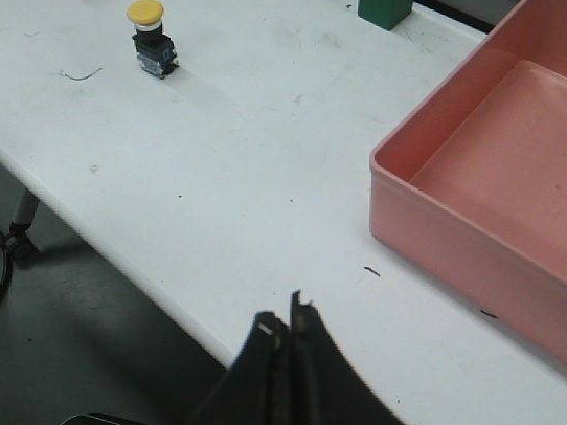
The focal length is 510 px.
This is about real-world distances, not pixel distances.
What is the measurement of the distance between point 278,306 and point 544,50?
39.8 cm

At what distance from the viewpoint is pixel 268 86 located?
57.4 centimetres

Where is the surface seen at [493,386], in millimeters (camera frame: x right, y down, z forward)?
(156, 130, 390)

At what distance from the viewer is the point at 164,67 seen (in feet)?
1.886

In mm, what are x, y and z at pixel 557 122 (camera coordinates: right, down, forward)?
(275, -90, 526)

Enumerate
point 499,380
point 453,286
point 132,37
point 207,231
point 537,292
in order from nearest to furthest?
point 537,292
point 499,380
point 453,286
point 207,231
point 132,37

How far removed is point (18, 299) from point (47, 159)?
87.7 centimetres

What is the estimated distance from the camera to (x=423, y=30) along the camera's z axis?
0.618 meters

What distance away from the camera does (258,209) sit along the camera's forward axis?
481 mm

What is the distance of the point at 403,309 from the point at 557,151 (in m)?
0.232

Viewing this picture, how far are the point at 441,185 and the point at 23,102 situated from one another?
1.473ft

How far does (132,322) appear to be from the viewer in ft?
3.966

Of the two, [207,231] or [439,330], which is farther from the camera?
[207,231]

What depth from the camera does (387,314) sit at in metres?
0.422

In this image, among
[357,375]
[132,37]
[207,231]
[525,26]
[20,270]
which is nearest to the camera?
[357,375]

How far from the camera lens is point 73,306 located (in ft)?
4.052

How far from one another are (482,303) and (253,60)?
36.5 cm

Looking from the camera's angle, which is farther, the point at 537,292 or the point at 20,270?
the point at 20,270

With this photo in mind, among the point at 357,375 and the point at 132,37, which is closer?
the point at 357,375

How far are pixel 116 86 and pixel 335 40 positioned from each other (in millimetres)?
259

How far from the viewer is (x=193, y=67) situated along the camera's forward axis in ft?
1.943

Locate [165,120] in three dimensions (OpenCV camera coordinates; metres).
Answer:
(-0.125, -0.097, 0.546)

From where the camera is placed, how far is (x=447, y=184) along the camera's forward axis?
0.485m
